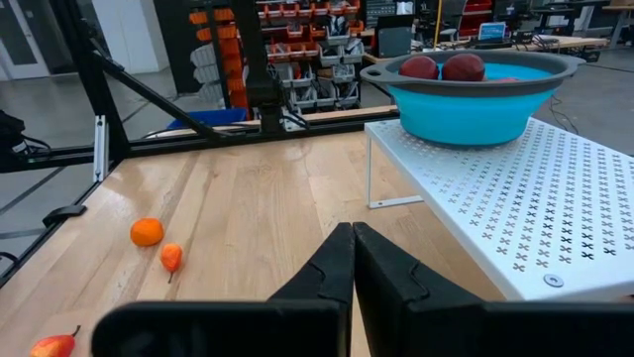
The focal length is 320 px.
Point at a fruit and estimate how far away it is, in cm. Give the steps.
Position in the image: (463, 67)
Edges: (442, 67), (483, 67)
Size in the image = 483 - 442 = 41 px
Physical size ≈ 4.5 cm
Depth = focal length × physical size / size in the image = 320 × 4.5 / 41 = 35.1 cm
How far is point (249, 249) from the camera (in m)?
0.445
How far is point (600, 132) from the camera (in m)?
2.728
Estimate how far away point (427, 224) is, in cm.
46.8
